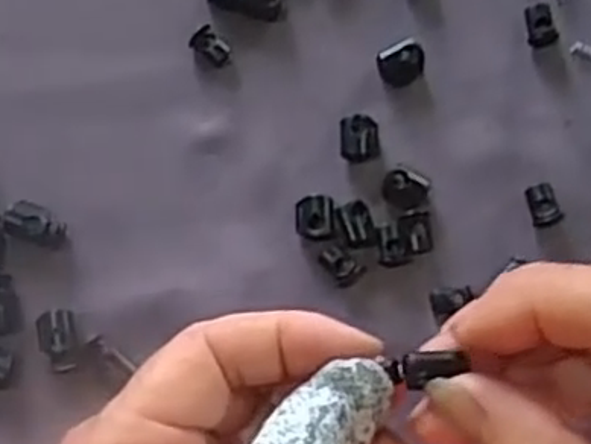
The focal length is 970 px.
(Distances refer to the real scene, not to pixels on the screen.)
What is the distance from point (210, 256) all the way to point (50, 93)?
3.19 inches

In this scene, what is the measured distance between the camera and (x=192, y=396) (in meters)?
0.231

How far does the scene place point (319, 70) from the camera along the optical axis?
344mm

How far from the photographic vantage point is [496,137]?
0.345m

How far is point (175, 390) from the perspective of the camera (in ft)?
0.754

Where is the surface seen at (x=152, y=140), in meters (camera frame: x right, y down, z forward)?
(-0.050, -0.028, 0.334)

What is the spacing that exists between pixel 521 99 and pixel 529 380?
12.7 centimetres

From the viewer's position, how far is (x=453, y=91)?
34.7cm

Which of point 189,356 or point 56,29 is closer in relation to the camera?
point 189,356

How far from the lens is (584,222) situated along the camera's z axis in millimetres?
339

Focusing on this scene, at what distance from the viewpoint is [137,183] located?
0.330 meters

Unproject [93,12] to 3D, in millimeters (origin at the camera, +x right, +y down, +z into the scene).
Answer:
(-72, -74, 343)

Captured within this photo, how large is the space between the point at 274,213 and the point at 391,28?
0.258ft

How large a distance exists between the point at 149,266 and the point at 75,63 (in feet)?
0.256

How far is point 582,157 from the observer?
0.344 meters

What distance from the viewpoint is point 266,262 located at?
32.8cm

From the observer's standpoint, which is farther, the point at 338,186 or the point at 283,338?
the point at 338,186

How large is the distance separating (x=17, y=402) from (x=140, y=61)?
12.5 centimetres

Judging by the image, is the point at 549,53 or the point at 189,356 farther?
the point at 549,53

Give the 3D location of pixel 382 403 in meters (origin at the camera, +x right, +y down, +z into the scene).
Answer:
(0.021, 0.045, 0.240)

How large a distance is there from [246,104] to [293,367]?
12.5 cm
